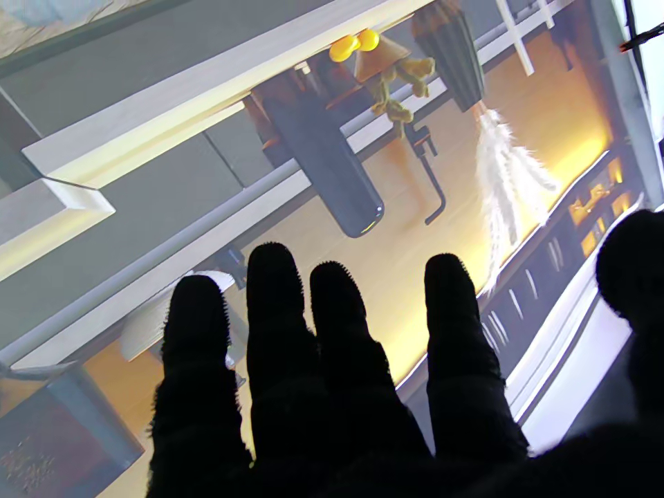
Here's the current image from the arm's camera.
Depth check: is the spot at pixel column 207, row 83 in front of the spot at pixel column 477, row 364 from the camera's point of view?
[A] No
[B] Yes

[A]

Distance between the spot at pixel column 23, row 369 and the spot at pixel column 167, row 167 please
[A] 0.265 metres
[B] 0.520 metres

[A]

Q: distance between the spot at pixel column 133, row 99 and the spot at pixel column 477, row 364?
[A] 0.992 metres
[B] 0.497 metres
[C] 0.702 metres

[B]

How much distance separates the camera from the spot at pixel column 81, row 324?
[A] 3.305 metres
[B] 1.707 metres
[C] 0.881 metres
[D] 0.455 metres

[D]

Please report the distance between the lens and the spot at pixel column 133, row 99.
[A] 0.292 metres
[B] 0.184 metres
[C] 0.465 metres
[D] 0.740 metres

[C]

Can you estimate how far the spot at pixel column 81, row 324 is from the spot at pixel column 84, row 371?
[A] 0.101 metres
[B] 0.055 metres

[B]

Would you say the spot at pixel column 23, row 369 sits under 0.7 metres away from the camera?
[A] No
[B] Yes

[B]

